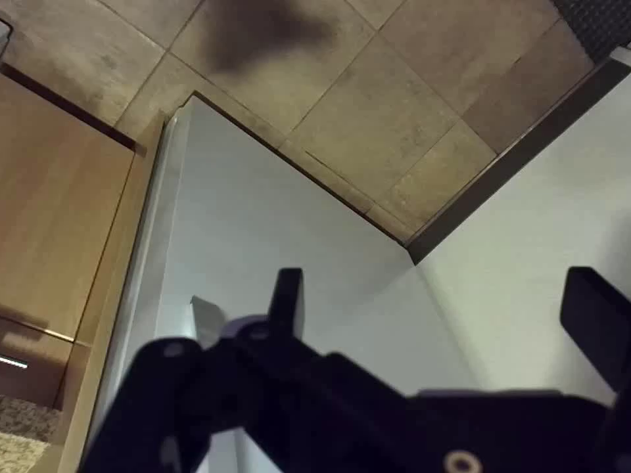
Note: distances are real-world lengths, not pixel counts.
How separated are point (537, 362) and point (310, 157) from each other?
749 mm

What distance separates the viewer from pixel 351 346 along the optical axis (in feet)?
2.601

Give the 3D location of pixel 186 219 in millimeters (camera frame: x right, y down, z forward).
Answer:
(-187, -25, 722)

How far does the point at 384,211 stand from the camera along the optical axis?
144.9cm

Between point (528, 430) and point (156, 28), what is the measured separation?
46.01 inches

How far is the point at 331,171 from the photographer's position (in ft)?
4.398

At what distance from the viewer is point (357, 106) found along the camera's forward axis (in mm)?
1245

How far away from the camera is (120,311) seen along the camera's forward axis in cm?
64.5

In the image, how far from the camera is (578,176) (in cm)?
117.2

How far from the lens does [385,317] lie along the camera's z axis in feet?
3.215

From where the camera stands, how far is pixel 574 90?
1.312 meters

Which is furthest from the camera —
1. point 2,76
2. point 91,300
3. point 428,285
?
point 428,285

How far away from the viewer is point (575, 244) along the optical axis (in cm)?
108.6

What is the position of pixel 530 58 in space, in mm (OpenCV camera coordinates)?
(569, -472, 1243)

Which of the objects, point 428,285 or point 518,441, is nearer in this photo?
point 518,441

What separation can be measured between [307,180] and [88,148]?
50.0 cm

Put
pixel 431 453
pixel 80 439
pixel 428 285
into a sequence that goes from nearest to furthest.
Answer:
pixel 431 453 < pixel 80 439 < pixel 428 285

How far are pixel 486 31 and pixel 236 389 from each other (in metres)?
1.283

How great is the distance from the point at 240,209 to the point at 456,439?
0.812m

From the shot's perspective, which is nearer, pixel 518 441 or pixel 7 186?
pixel 518 441

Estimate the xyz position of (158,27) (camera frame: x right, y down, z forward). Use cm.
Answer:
(-34.0, -45.6, 107.4)

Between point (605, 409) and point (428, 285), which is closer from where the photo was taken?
point (605, 409)

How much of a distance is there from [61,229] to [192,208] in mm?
217
